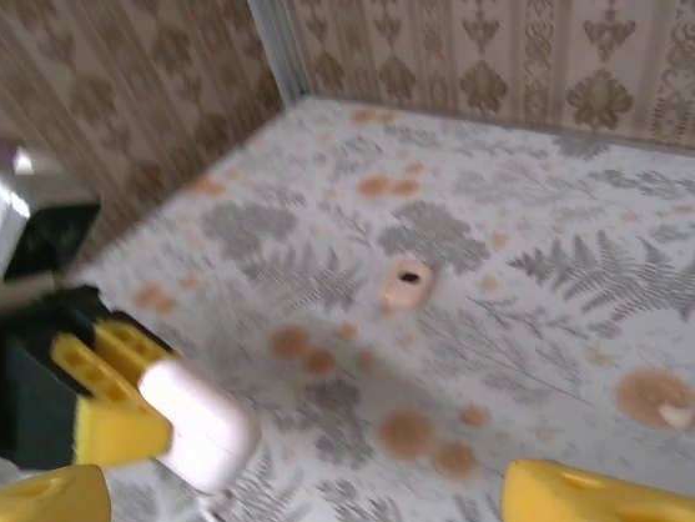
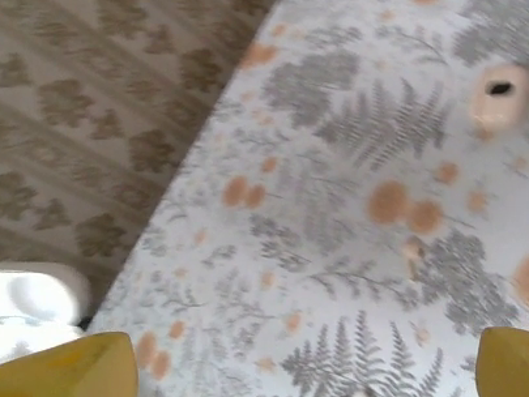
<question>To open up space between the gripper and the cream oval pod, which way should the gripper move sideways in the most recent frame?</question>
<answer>left</answer>
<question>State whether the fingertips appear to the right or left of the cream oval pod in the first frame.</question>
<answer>right</answer>
